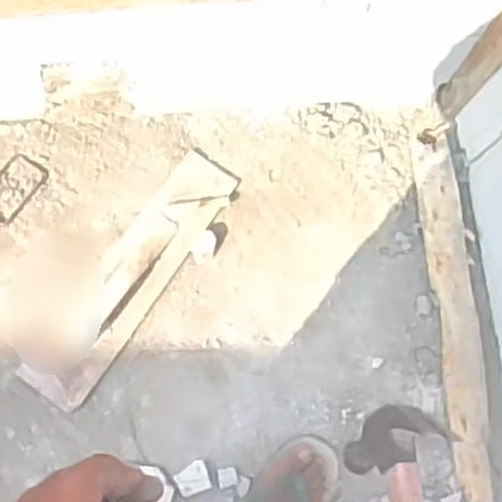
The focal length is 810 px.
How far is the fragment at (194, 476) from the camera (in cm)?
131.6
